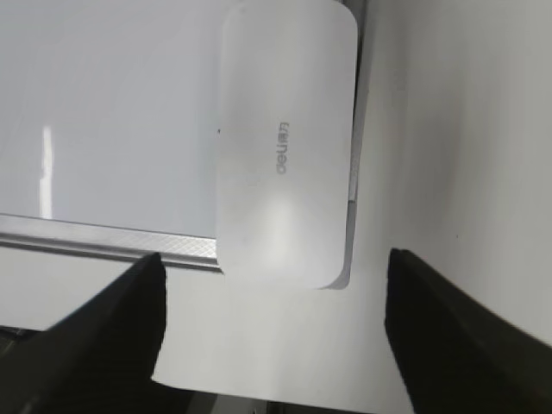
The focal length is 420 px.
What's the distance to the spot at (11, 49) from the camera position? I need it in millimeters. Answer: 235 millimeters
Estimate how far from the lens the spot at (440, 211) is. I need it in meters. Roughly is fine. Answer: 0.23 meters
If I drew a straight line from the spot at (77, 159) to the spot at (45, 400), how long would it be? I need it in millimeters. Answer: 200 millimeters
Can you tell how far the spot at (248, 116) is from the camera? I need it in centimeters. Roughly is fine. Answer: 19 centimeters
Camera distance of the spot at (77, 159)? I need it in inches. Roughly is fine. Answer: 9 inches
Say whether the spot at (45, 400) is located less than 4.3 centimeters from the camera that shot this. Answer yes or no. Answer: no
